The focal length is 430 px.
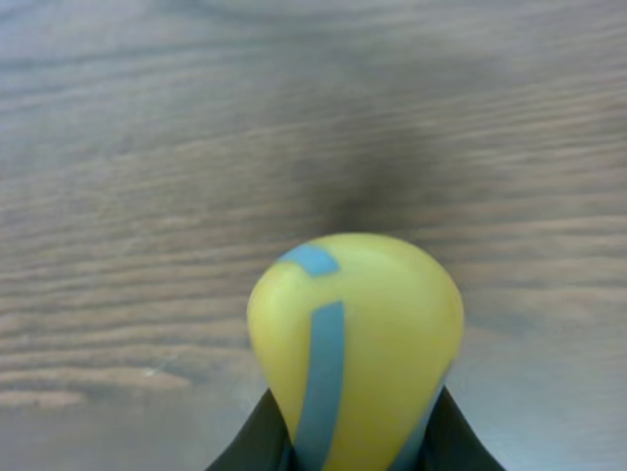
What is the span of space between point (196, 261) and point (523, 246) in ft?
0.582

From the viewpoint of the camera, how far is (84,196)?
272mm

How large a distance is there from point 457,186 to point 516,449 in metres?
0.133

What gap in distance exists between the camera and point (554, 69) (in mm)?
231

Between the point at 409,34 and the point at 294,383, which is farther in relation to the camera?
the point at 409,34

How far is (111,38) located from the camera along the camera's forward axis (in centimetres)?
30.0

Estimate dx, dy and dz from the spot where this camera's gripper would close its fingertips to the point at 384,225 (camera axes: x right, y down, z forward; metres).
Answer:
(0.032, -0.039, 0.134)

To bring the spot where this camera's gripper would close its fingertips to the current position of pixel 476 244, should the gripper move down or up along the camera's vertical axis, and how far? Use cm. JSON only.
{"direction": "up", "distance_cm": 2.9}

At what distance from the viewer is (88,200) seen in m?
0.270

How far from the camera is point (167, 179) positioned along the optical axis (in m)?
0.263

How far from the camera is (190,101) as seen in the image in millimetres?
274

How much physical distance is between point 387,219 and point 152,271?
5.37 inches

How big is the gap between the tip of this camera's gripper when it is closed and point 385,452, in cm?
2.6

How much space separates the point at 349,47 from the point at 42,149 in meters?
0.208

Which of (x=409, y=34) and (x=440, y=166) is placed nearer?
(x=440, y=166)

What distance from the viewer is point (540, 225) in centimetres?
21.2

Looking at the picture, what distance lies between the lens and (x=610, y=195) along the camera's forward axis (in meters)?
0.208

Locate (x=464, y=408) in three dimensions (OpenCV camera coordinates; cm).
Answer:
(7.3, 8.4, 19.9)

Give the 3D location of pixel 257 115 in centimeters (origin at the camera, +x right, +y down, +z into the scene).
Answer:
(-3.3, -7.3, 26.1)

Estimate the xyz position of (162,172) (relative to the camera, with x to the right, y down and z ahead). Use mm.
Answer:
(-91, -38, 265)

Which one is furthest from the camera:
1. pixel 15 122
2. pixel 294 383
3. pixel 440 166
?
pixel 15 122

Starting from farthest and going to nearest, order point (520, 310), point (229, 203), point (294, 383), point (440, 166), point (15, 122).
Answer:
point (15, 122)
point (229, 203)
point (440, 166)
point (520, 310)
point (294, 383)

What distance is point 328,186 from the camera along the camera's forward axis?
241 mm

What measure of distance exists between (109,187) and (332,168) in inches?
5.45

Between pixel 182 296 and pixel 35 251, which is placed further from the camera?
pixel 35 251

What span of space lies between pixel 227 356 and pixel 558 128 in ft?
0.714

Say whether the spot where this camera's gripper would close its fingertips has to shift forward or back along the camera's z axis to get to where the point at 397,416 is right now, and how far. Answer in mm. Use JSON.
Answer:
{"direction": "back", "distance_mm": 25}
